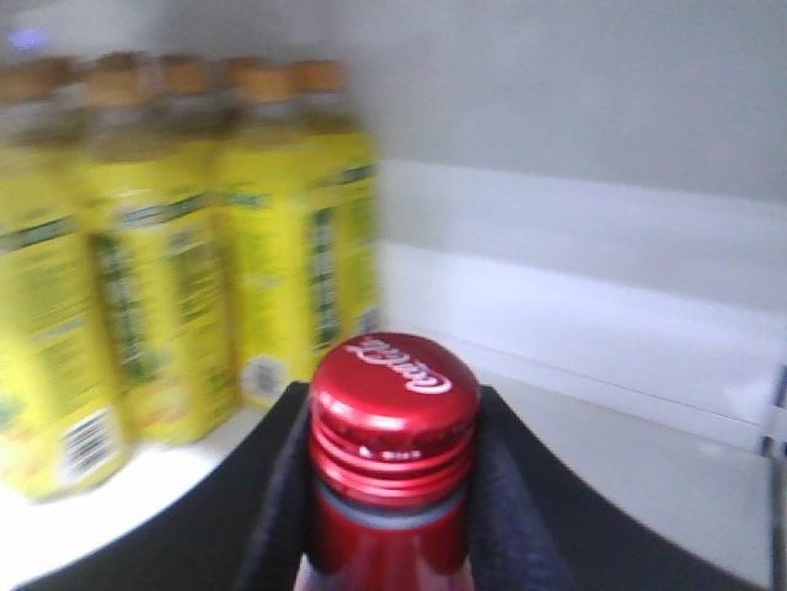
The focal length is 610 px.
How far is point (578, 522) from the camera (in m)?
0.073
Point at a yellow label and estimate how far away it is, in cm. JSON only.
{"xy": [151, 227], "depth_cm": 31.2}
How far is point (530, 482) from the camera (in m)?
0.082
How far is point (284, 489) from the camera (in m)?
0.080
